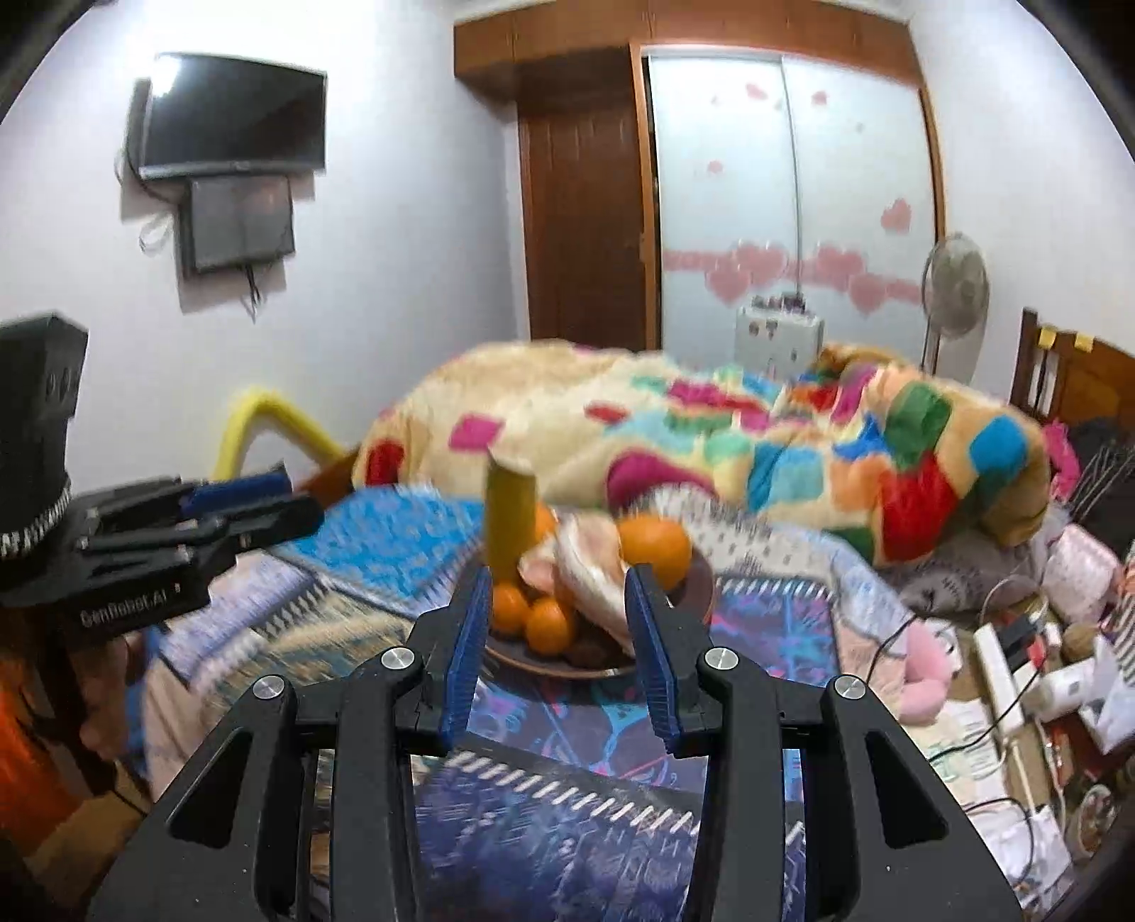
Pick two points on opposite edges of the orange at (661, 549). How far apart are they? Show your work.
Actual size ≈ 6.0 cm
Edges: (621, 521), (688, 568)
Size in the image = √((688 - 621)² + (568 - 521)²) = 82 px
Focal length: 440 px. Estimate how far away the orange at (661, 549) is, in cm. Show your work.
Depth = focal length × actual size / size in the image = 440 × 6.0 / 82 = 32.2 cm
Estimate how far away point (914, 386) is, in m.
0.555
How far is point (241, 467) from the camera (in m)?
1.141
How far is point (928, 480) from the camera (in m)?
0.458
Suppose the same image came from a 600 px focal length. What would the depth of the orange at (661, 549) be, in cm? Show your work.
Depth = focal length × actual size / size in the image = 600 × 6.0 / 82 = 43.9 cm
